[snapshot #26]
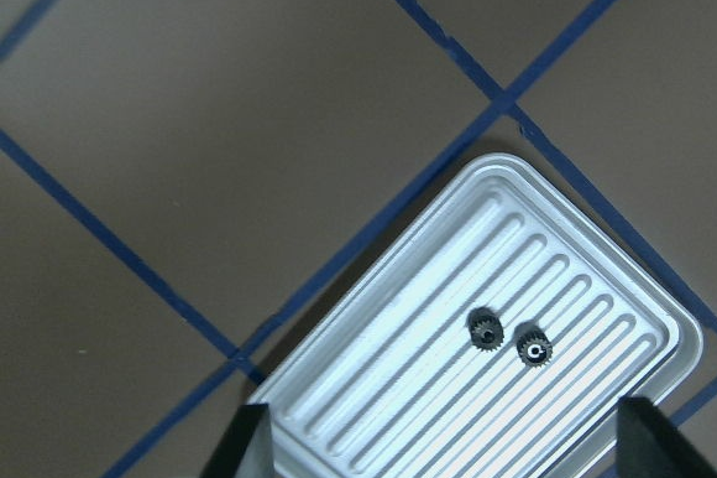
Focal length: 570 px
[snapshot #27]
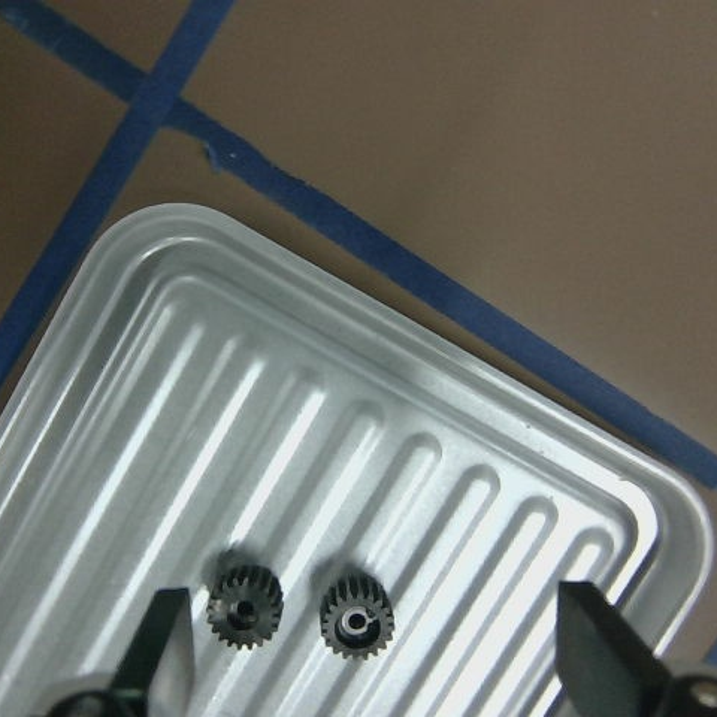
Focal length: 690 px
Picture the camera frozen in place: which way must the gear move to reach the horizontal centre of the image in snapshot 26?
left
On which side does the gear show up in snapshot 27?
left
